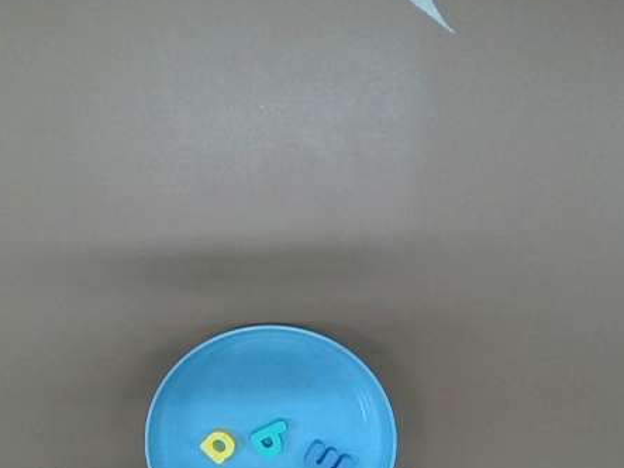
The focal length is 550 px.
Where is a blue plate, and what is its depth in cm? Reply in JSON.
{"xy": [272, 426], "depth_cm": 44.3}
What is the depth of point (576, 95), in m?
0.406
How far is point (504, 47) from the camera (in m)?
0.401
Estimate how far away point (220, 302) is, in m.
0.438
